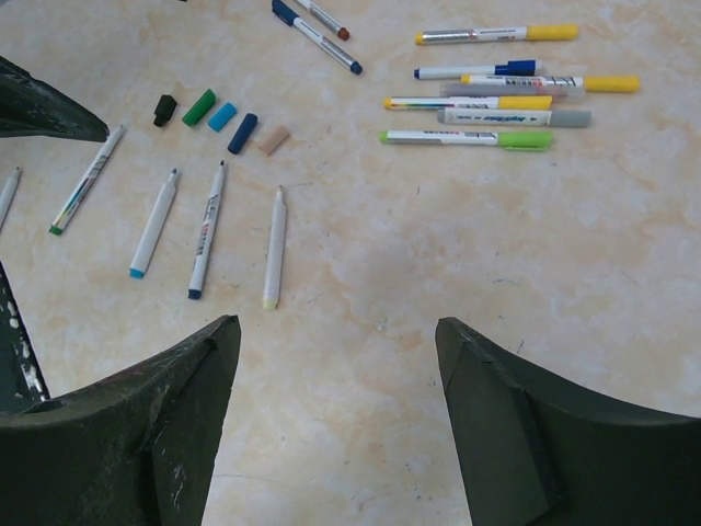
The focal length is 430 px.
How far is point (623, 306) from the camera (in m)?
0.30
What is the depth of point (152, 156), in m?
0.43
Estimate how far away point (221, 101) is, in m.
0.44
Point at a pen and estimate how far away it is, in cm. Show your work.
Location: (149, 238)
Opposite edges: (134, 277), (176, 170)
Apparent size = sqrt((176 - 134)**2 + (277 - 170)**2) = 115 px
True size ~ 11.0 cm
Distance from the camera = focal length * true size / apparent size = 430 * 11.0 / 115 = 41.1 cm
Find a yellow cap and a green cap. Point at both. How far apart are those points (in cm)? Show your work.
Yellow cap: at (565, 32), depth ~ 37.5 cm
Green cap: at (537, 141), depth ~ 34.6 cm
Difference across the image ~ 11.2 cm
Depth difference = 37.5 - 34.6 = 2.9 cm
Total distance = sqrt(difference across the image**2 + depth difference**2) = sqrt(11.2**2 + 2.9**2) = 11.6 cm
